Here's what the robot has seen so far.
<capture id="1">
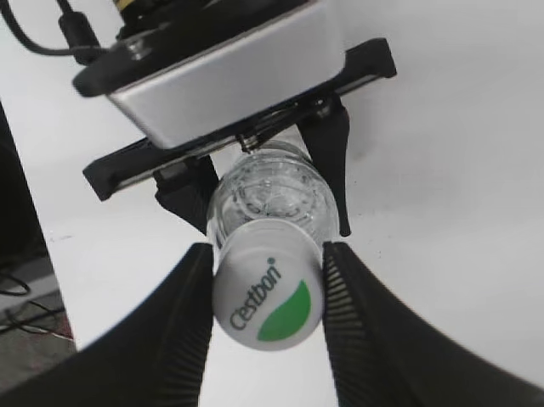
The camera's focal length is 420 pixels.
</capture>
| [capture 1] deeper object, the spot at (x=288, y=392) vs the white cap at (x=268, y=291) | the spot at (x=288, y=392) |
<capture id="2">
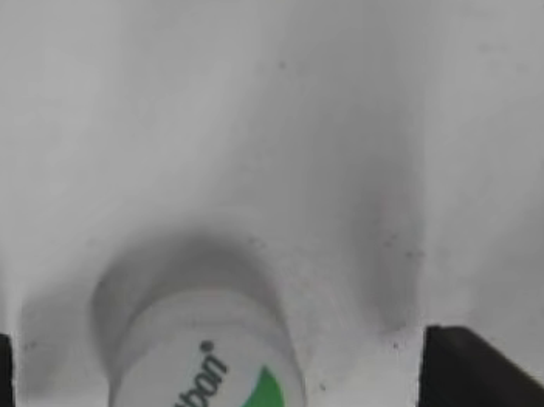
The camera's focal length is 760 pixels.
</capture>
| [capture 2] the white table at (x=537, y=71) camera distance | 11.3 cm |
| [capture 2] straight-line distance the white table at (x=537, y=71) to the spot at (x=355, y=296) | 4.3 cm |
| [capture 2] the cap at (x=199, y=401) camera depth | 11.2 cm |
